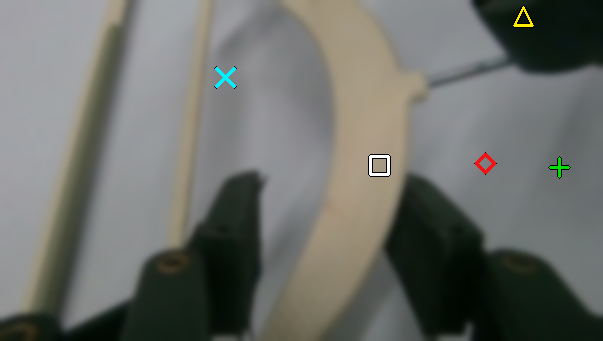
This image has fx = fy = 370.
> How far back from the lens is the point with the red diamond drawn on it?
13.0 centimeters
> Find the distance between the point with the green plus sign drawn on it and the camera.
12.7 centimeters
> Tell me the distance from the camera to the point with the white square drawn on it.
8.9 centimeters
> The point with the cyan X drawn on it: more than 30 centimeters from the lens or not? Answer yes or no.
no
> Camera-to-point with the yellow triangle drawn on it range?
7.2 centimeters
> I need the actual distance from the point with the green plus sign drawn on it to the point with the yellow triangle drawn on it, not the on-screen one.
7.6 centimeters
